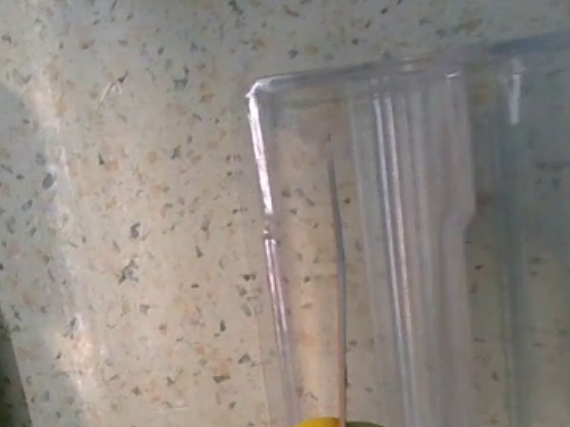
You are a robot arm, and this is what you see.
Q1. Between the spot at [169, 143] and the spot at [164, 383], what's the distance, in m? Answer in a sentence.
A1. The estimated distance from the spot at [164, 383] to the spot at [169, 143] is 0.065 metres.

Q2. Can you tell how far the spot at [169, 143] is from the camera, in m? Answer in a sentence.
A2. The range from the camera to the spot at [169, 143] is 0.159 metres.

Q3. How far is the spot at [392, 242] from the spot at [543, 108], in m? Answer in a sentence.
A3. Going straight from the spot at [392, 242] to the spot at [543, 108] covers 0.047 metres.

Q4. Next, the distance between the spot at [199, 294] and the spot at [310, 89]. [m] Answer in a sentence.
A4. The distance of the spot at [199, 294] from the spot at [310, 89] is about 0.060 metres.

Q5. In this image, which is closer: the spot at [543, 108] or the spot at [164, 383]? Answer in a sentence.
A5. Checking the spot at [543, 108] against the spot at [164, 383], the one with less depth is the spot at [543, 108].

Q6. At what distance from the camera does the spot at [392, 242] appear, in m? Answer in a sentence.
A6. In camera coordinates, the spot at [392, 242] has a depth of 0.150 metres.

